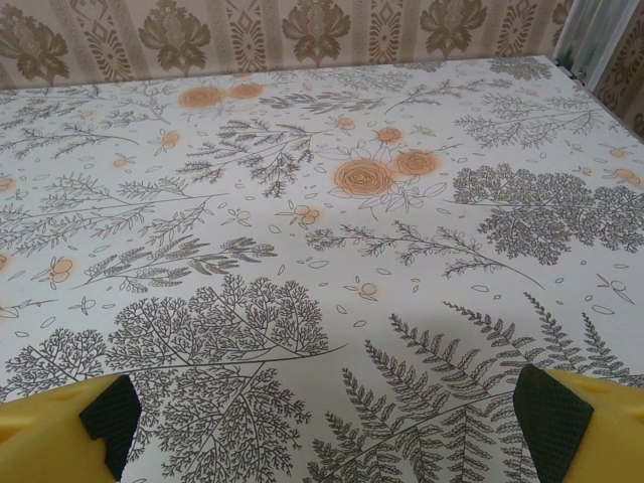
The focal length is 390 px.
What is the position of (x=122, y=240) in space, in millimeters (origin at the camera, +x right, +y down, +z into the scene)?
(-123, 0, 237)

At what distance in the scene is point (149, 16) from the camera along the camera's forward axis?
37.6cm

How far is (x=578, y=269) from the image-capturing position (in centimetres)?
21.5

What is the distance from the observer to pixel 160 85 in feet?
1.216

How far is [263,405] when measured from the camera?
17.0 centimetres

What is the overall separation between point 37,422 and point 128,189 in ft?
0.751

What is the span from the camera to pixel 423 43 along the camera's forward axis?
41.7 centimetres

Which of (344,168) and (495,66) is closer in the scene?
(344,168)

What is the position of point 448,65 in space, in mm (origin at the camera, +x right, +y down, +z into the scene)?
(121, -172, 384)

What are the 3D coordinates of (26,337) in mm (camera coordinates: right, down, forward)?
(-149, 48, 194)

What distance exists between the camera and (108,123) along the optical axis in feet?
1.074

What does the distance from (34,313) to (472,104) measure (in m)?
0.345

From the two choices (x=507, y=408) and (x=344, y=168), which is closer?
(x=507, y=408)

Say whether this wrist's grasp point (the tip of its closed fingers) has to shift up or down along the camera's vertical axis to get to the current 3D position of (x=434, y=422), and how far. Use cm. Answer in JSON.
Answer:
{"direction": "down", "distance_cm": 4.0}

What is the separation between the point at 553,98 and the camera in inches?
13.38

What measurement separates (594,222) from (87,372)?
0.956 ft

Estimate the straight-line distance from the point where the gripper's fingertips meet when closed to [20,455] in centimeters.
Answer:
5.8

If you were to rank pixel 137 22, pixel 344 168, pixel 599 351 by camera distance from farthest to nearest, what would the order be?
pixel 137 22
pixel 344 168
pixel 599 351

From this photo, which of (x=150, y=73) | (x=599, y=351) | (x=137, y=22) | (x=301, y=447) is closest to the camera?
(x=301, y=447)

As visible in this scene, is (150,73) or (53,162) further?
(150,73)

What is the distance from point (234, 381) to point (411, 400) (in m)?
0.079

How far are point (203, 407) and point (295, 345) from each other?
4.8cm

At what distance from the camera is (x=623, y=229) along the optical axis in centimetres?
23.4

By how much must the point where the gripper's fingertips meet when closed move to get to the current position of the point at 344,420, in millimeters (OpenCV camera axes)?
(7, 40, 72)

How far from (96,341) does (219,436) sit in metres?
0.082

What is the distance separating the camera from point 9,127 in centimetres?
32.7

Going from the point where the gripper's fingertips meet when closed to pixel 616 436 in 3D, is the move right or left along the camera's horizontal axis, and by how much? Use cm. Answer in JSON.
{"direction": "right", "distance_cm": 4.7}
